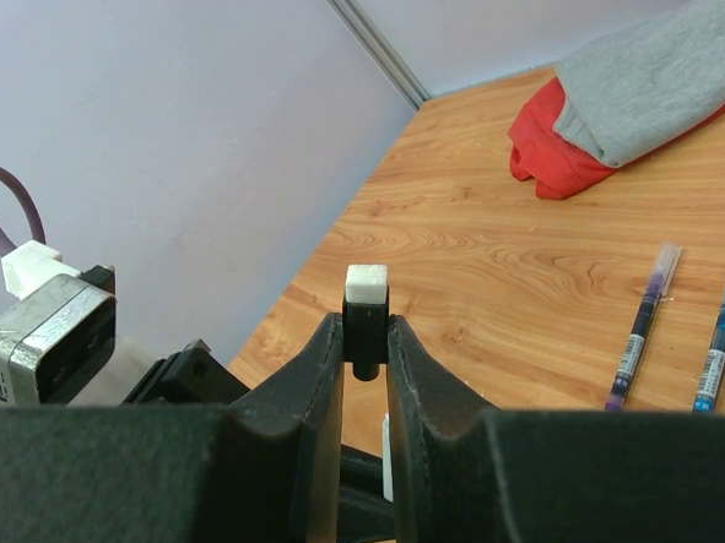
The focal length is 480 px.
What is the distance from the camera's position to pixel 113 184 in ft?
2.329

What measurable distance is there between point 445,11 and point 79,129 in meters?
0.578

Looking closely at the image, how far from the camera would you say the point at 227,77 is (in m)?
0.773

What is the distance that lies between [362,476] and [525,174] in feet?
1.393

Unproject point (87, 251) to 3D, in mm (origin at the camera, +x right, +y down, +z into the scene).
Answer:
(-404, -29, 703)

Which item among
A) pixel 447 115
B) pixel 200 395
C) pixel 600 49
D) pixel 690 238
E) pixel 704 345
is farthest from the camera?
pixel 447 115

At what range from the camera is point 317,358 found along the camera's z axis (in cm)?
10.6

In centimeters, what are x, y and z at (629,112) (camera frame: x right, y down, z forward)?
(24.7, -14.7, 43.0)

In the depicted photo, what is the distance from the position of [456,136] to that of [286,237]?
342mm

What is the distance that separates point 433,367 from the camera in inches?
3.98

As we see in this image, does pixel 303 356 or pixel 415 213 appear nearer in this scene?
pixel 303 356

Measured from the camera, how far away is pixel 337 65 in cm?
86.8

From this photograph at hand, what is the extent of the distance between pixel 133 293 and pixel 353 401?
0.431 metres

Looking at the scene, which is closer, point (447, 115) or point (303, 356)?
point (303, 356)

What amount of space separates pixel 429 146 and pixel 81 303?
66.6 centimetres

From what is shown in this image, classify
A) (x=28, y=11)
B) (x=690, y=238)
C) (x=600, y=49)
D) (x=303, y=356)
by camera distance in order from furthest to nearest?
(x=28, y=11), (x=600, y=49), (x=690, y=238), (x=303, y=356)

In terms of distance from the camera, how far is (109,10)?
2.230 ft

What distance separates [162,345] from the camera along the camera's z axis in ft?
2.535

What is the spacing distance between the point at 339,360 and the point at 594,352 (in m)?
0.305

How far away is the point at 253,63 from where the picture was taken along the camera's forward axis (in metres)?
0.790

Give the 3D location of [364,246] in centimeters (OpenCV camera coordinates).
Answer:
(0.4, -3.7, 70.7)

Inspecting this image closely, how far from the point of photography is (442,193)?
2.133ft
